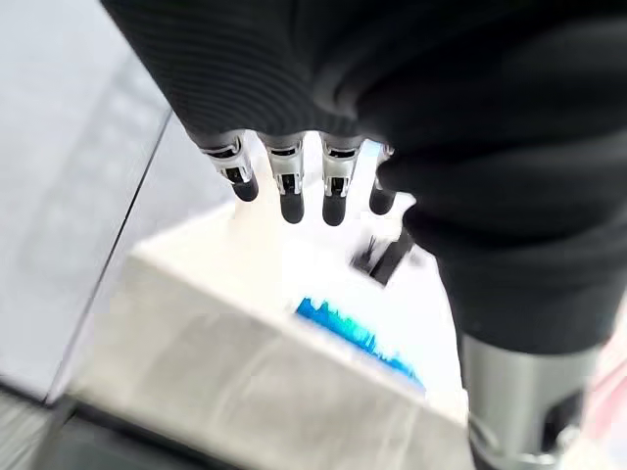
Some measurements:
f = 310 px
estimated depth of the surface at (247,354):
32.8 cm
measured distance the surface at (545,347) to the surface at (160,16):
10.3 cm
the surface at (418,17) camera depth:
4.5 cm
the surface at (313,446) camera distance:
36.4 cm
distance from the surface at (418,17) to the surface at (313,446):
41.5 cm
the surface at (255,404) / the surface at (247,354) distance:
6.2 cm
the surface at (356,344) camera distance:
35.3 cm
